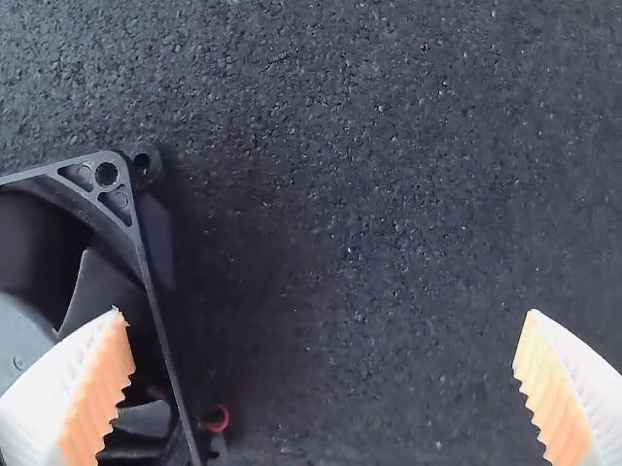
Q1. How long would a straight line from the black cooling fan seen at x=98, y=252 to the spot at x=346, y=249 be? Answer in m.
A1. Somewhere around 0.061 m.

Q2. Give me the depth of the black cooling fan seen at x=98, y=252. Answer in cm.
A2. 10.1 cm from the camera.

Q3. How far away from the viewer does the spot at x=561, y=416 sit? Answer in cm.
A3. Depth: 9.7 cm.

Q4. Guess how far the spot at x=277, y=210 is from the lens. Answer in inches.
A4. 5.1 in or so.

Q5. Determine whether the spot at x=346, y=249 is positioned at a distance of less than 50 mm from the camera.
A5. no

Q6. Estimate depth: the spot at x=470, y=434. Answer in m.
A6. 0.151 m.

